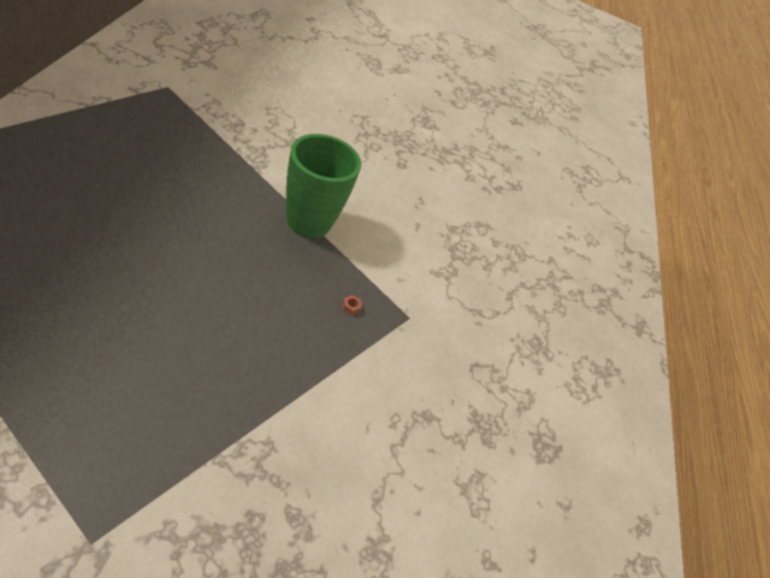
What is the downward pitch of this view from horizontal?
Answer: around 47°
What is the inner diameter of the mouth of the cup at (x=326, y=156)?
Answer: around 4.8 centimetres
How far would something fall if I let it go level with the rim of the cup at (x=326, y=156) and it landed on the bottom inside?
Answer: around 6.8 centimetres
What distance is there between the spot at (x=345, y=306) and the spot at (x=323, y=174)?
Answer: around 11.8 centimetres
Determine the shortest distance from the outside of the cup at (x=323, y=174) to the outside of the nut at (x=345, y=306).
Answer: around 6.5 centimetres
